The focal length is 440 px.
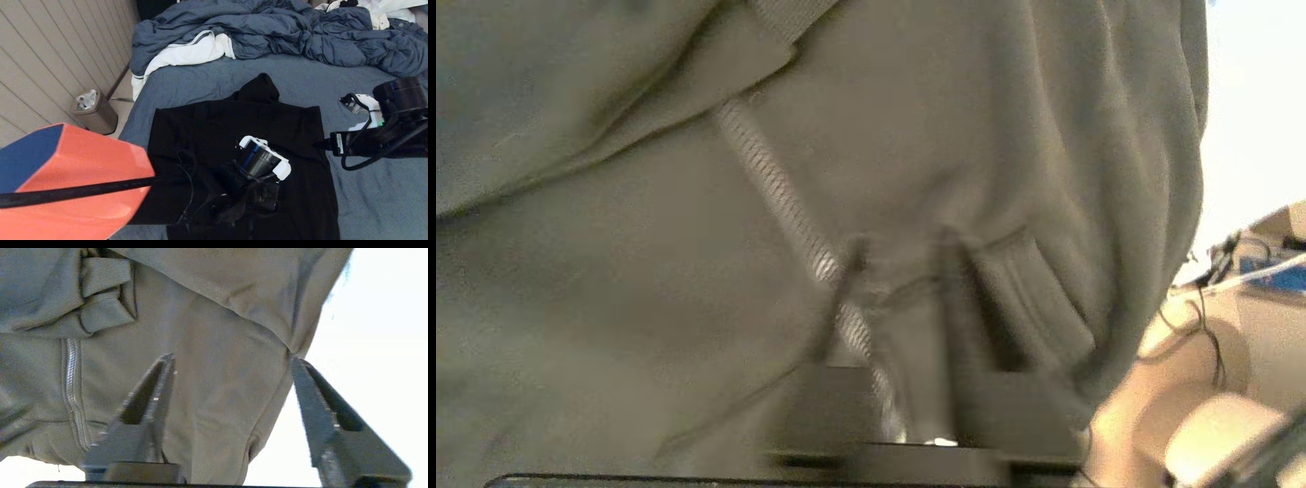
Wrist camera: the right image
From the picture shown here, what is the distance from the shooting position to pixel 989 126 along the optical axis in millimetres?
207

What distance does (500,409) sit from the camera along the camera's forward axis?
15.6 cm

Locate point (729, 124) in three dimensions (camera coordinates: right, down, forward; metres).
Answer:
(-0.056, -0.050, 0.175)

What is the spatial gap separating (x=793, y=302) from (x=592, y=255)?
0.076 metres

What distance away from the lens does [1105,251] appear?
0.275 meters

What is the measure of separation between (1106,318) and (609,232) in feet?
0.938

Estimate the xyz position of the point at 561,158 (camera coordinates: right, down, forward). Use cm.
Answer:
(-10.9, -3.3, 15.6)

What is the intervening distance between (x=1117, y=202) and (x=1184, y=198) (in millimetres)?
62

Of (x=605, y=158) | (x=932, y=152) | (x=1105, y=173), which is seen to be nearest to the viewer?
(x=605, y=158)

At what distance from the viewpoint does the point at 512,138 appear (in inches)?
5.94

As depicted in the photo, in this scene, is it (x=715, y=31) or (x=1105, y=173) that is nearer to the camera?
(x=715, y=31)

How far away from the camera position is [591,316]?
0.162 m

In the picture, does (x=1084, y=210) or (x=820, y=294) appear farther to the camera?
(x=1084, y=210)

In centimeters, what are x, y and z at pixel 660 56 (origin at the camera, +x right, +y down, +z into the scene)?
(-7.7, -7.2, 16.3)

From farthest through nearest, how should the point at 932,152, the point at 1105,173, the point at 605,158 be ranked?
the point at 1105,173
the point at 932,152
the point at 605,158

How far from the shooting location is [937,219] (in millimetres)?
207

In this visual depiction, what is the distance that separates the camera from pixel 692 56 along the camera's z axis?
0.168m

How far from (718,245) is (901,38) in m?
0.117

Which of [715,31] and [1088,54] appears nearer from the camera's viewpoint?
[715,31]

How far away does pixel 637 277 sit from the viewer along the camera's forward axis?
0.167 m

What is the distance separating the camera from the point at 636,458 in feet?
0.590

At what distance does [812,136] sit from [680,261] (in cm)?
7.2

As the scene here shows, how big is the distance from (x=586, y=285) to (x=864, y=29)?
0.484 ft
